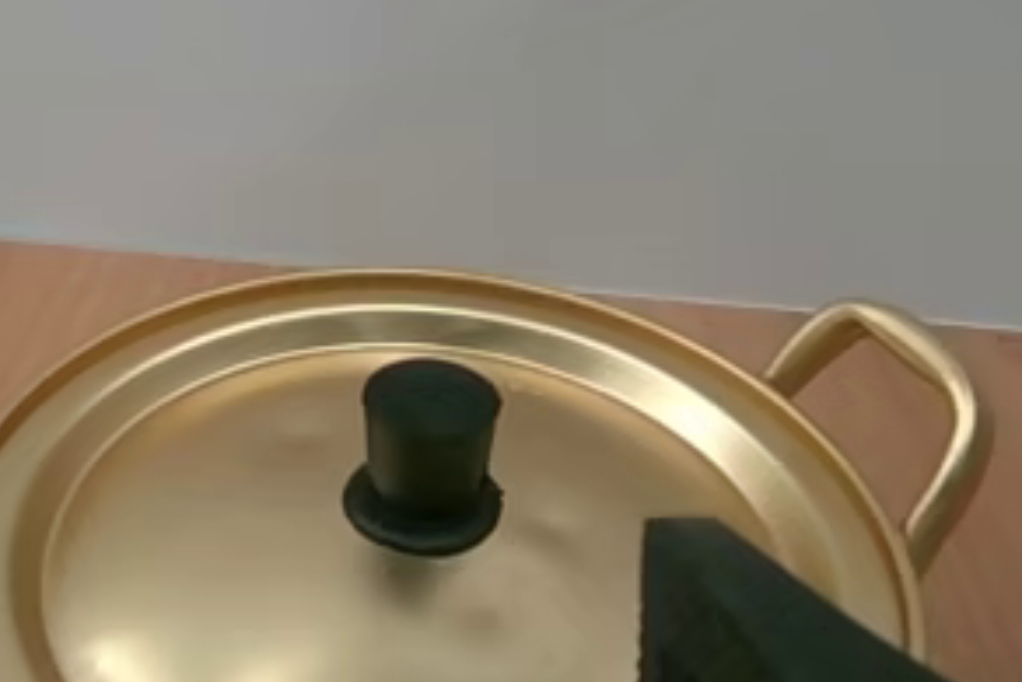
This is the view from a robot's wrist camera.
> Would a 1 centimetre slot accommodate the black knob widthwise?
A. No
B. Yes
A.
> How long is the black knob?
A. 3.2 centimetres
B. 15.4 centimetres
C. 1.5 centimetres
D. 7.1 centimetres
A.
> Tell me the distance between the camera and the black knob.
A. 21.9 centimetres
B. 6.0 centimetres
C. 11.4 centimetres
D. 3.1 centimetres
A.
